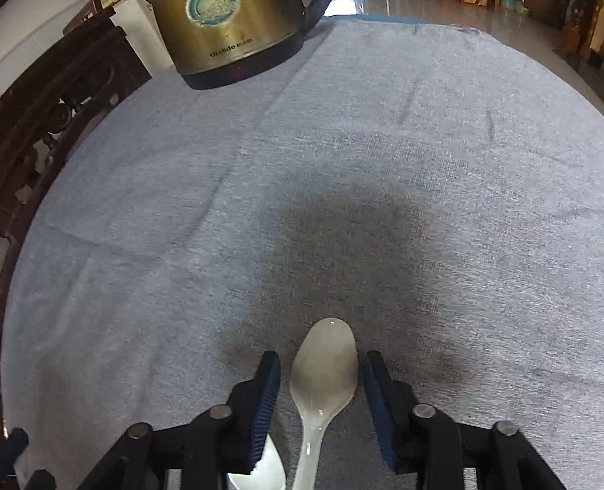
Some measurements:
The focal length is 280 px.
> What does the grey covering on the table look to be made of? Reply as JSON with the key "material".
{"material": "fabric"}
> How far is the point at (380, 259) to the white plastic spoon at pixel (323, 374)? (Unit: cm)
6.2
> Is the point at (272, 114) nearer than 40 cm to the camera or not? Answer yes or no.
yes
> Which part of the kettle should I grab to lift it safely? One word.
Handle
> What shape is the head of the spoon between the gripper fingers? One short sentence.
It's an oval that narrows into the handle.
